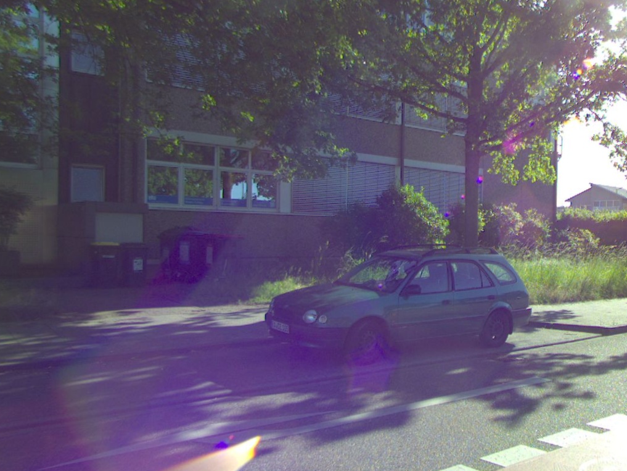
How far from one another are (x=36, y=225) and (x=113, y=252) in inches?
162

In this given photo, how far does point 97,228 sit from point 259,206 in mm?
7076

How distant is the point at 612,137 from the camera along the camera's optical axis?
57.8 feet

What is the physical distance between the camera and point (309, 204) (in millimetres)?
22988

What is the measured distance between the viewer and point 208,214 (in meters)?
20.9

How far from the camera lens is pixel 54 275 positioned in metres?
15.3

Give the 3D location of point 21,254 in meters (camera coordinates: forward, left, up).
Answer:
(17.98, 7.77, -0.50)

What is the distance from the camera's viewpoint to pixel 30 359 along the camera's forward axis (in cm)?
749

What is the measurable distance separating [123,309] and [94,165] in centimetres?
985

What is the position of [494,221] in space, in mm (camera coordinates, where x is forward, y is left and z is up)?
(23973, -7293, 561)

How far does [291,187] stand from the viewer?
74.1 ft

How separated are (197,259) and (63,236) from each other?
12.2 feet

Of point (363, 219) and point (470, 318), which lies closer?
point (470, 318)

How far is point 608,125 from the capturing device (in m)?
17.2

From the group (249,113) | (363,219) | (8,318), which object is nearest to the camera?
(8,318)

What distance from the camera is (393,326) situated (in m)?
7.91

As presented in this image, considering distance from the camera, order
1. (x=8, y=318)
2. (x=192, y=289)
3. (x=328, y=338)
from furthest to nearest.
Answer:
(x=192, y=289)
(x=8, y=318)
(x=328, y=338)

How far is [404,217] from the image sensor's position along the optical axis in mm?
18052

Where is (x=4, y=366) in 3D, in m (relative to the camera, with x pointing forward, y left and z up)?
(7.36, 3.36, -1.40)

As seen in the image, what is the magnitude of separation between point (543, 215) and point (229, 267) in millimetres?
21097

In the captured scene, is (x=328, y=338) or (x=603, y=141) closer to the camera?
(x=328, y=338)

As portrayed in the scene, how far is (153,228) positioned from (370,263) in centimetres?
1206

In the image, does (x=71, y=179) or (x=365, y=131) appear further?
(x=365, y=131)
